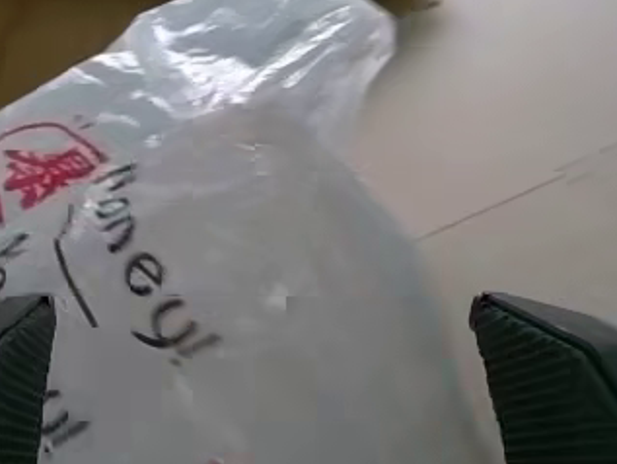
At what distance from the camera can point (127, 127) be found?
0.182 m

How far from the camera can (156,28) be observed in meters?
0.223

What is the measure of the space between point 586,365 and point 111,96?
0.145 meters

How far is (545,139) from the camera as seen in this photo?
33.9 cm

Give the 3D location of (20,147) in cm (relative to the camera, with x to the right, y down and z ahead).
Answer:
(-7.3, -2.2, 18.8)

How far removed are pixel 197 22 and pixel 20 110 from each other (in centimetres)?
5.9

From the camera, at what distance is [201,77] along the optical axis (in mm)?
206

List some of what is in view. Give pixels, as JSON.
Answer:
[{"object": "bag", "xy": [213, 324]}]

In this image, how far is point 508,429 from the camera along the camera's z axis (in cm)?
9.9

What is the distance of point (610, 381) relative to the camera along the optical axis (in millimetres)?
76

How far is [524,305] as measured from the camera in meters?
0.101

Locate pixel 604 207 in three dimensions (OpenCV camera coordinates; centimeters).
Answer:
(11.0, -0.9, 31.1)

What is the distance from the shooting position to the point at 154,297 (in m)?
0.145

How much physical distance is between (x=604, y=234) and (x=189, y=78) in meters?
0.174
